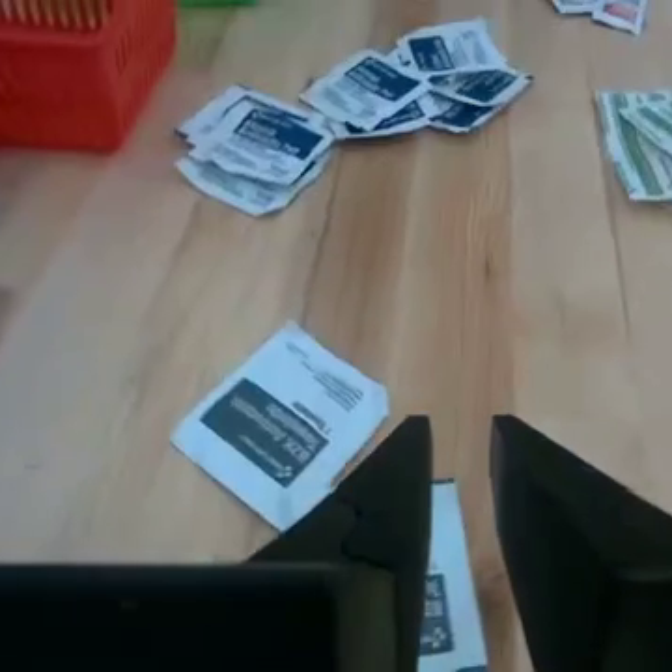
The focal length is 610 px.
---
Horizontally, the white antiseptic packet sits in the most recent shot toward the right.
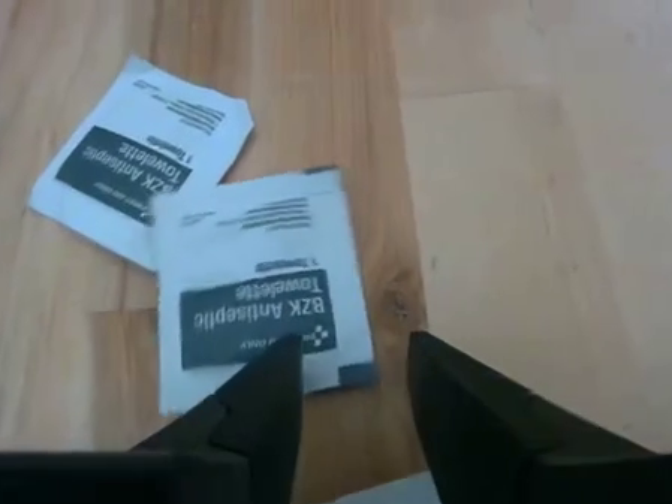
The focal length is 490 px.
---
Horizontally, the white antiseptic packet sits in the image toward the left.
